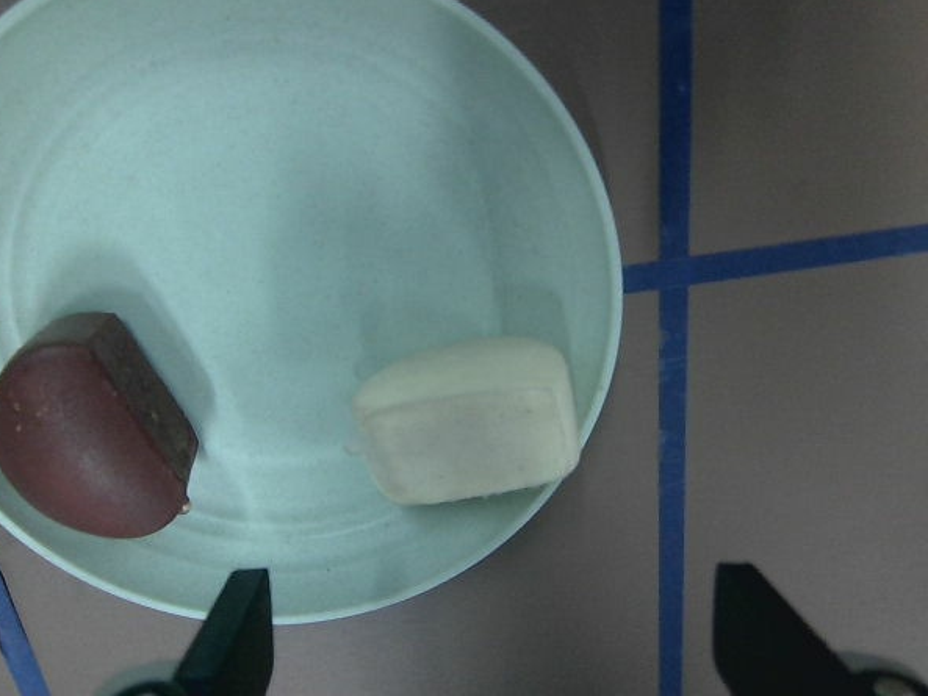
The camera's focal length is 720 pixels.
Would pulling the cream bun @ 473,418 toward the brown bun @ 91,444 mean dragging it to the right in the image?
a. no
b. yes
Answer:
a
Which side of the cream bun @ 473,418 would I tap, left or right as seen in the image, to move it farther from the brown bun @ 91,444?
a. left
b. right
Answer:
a
